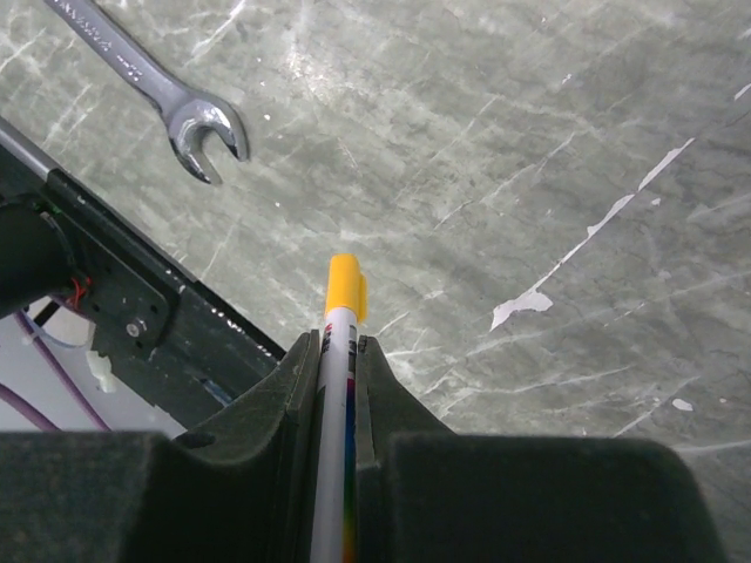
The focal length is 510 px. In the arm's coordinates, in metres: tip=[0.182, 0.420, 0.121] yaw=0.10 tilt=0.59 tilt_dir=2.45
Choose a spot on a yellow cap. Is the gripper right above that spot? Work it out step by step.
Yellow cap: pixel (345, 284)
Going straight down, the gripper lands at: (446, 226)
Error right in the image ≈ -0.012 m
Error up in the image ≈ 0.004 m
Image right, in the arm's axes = (cos(yaw), sin(yaw)) = (cos(0.10), sin(0.10)) = (0.995, 0.100)
Image up, in the arm's axes = (-sin(yaw), cos(yaw)) = (-0.100, 0.995)
Move = error right · image right + error up · image up = -0.012 · (0.995, 0.100) + 0.004 · (-0.100, 0.995) = (-0.012, 0.003) m
Target = tip + move = (0.182, 0.420) + (-0.012, 0.003) = (0.170, 0.423) m
Distance to move = √((-0.012)² + 0.003²) = 0.012 m
Lined up (within 0.02 m)? 0.012 < 0.02, so yes
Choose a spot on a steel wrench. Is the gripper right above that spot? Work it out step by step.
Steel wrench: pixel (194, 112)
Going straight down, the gripper lands at: (446, 226)
Error right in the image ≈ -0.130 m
Error up in the image ≈ 0.045 m
Image right, in the arm's axes = (cos(yaw), sin(yaw)) = (cos(0.10), sin(0.10)) = (0.995, 0.100)
Image up, in the arm's axes = (-sin(yaw), cos(yaw)) = (-0.100, 0.995)
Move = error right · image right + error up · image up = -0.130 · (0.995, 0.100) + 0.045 · (-0.100, 0.995) = (-0.134, 0.032) m
Target = tip + move = (0.182, 0.420) + (-0.134, 0.032) = (0.048, 0.452) m
Distance to move = √((-0.134)² + 0.032²) = 0.138 m
Lined up (within 0.02 m)? 0.138 ≥ 0.02, so no
